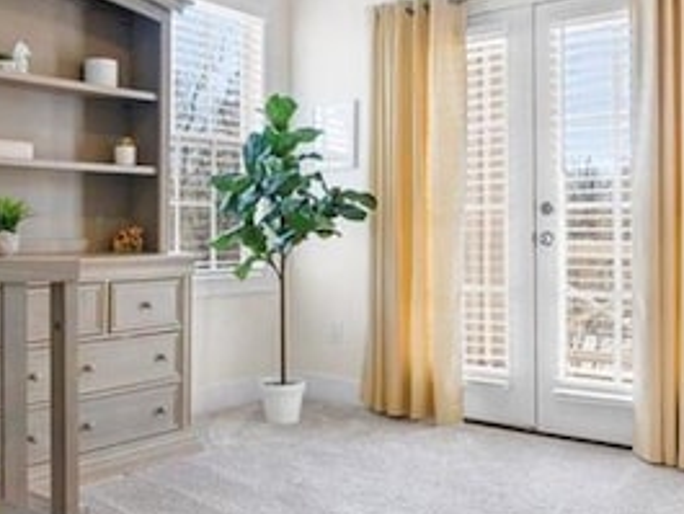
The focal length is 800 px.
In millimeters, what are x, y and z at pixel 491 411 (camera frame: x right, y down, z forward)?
(778, 804, 4337)

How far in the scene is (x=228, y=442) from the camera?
3.95 m

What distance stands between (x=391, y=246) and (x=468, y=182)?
0.56m

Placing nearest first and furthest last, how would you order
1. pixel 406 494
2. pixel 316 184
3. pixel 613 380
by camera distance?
pixel 406 494
pixel 613 380
pixel 316 184

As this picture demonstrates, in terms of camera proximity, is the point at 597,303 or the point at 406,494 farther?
the point at 597,303

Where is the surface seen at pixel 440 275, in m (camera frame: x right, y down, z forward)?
(0.51, 0.09, 4.34)

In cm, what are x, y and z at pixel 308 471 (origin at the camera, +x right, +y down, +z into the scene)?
(-15, 91, 351)

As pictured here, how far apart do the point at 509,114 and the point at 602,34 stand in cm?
60

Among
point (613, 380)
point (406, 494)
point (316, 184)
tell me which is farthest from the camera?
point (316, 184)

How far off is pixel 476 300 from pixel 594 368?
699 mm

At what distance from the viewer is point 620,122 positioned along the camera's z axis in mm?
3865

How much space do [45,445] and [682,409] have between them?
267 cm

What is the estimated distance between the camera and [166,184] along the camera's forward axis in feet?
12.9

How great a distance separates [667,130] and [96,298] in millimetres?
2613

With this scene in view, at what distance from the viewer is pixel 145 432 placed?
12.0 ft

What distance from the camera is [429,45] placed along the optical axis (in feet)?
14.3

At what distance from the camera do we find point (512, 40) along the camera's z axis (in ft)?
13.8

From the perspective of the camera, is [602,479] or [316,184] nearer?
[602,479]

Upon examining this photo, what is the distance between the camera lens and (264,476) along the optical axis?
343 centimetres

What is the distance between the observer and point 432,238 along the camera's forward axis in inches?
171

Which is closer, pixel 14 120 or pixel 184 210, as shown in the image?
pixel 14 120

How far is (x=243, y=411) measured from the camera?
4617mm

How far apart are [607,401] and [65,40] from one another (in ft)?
10.2
